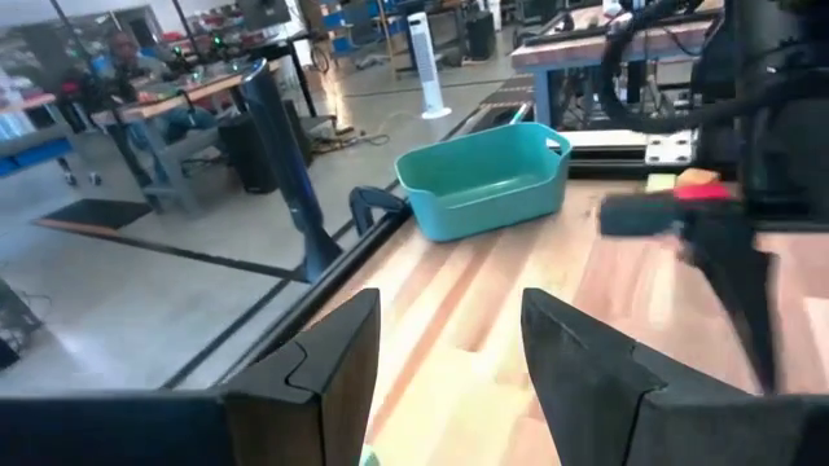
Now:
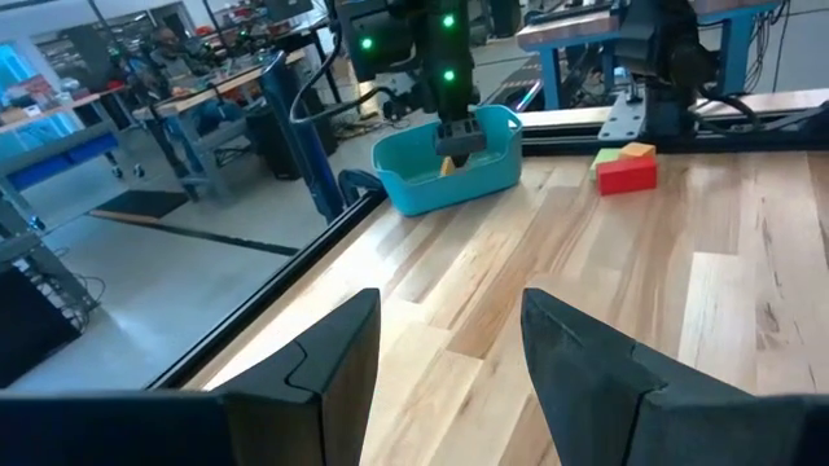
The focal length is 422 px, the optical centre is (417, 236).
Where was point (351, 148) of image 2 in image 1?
[327, 163]
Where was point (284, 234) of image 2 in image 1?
[258, 251]
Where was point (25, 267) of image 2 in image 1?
out of view
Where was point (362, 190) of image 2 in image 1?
[378, 211]
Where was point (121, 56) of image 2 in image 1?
[80, 57]
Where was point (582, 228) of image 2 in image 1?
[653, 263]
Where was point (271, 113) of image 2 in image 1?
[248, 123]
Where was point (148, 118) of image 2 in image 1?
[109, 123]
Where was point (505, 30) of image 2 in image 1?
[481, 53]
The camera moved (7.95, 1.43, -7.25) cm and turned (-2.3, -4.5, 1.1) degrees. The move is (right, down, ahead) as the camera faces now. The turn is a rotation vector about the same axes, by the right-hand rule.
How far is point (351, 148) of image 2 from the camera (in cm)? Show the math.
Match in image 1: (327, 163)
Lens distortion: small
Without the rotation = (327, 163) rotated by (2.3, 4.5, -1.1) degrees = (359, 148)
Disparity in x = 359 - 351 = 8 px, too small to triangulate
Depth ≈ 373.6 cm
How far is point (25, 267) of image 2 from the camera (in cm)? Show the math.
Match in image 1: out of view, so can't triangulate
Depth ≈ 256.5 cm
